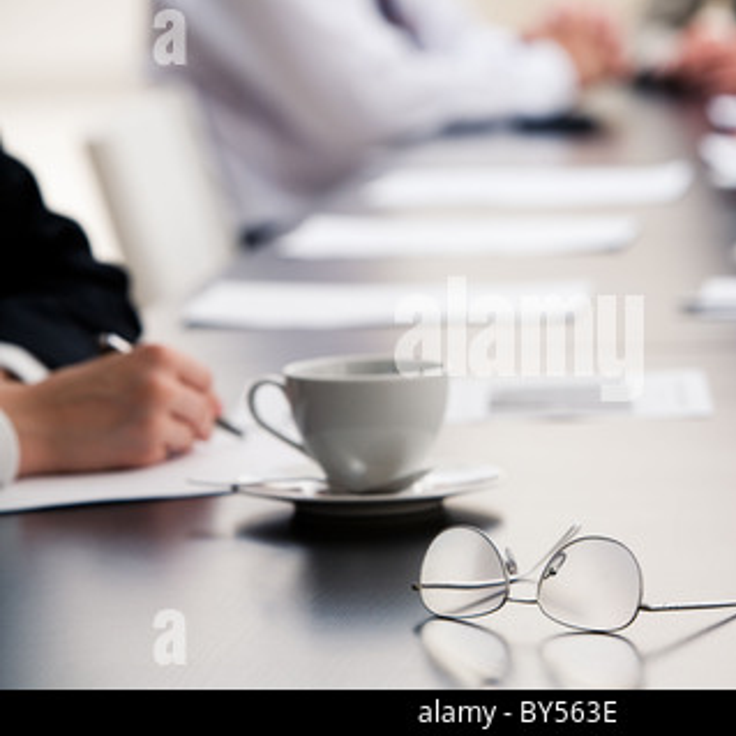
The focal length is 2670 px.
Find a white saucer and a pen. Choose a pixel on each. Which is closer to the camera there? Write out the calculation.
White saucer: at (377, 501), depth ≈ 142.8 cm
Pen: at (130, 347), depth ≈ 168.7 cm
Comparison: 142.8 < 168.7
Closer: white saucer
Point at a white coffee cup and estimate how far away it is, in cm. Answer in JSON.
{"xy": [361, 418], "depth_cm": 143.9}
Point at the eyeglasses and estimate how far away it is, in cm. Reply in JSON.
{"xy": [561, 582], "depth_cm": 126.7}
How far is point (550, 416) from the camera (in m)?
1.695
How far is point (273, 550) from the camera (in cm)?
139.1
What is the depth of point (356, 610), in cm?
128.5
